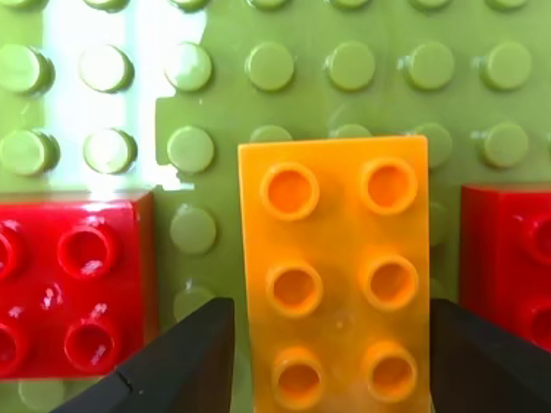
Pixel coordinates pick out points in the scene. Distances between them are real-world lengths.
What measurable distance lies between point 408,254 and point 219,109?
4.8 centimetres

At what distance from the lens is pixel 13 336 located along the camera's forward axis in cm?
10.0

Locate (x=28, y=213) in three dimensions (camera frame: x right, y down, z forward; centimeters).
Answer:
(-4.3, 0.1, 10.0)

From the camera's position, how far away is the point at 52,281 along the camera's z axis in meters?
0.102

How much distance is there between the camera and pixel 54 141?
0.117 m

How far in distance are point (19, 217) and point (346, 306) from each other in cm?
5.9

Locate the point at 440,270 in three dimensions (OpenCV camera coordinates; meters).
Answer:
(0.036, 0.014, 0.125)

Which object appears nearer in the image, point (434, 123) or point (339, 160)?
point (339, 160)

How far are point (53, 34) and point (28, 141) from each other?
0.022 meters

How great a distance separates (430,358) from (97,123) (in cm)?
7.8

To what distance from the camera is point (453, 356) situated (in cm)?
9.0

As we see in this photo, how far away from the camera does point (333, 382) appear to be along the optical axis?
10.2 centimetres

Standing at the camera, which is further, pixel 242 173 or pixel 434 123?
pixel 434 123

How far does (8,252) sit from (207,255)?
0.129ft

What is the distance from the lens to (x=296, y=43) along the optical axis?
117 millimetres

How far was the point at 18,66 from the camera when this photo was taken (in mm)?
113

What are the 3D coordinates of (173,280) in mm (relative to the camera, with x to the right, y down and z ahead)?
(-21, 16, 122)

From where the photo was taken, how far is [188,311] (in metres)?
0.122

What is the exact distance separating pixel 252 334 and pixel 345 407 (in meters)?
0.022

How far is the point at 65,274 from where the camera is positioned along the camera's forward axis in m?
0.102
